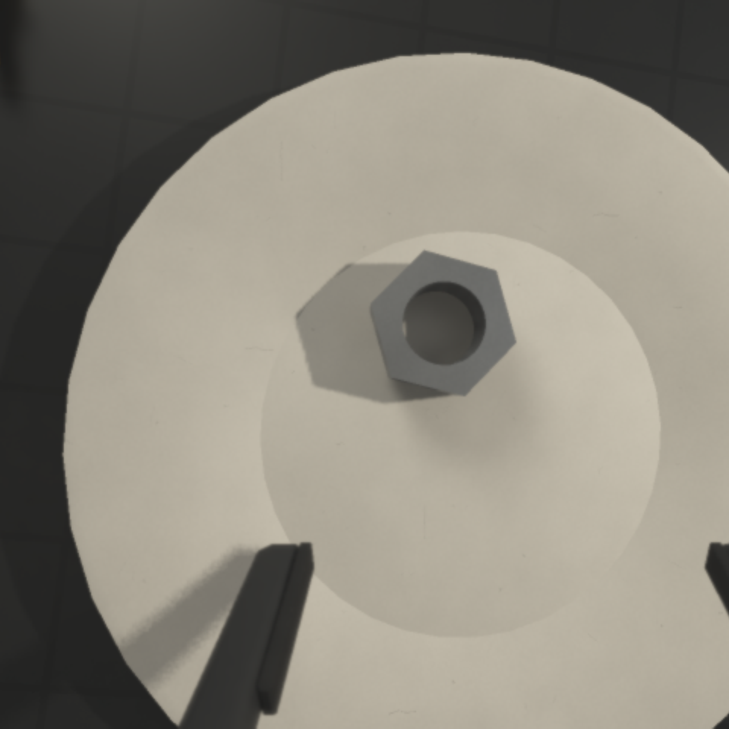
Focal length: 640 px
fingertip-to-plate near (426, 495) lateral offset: left by 0.015 m
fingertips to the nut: 0.073 m
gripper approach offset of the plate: 0.059 m
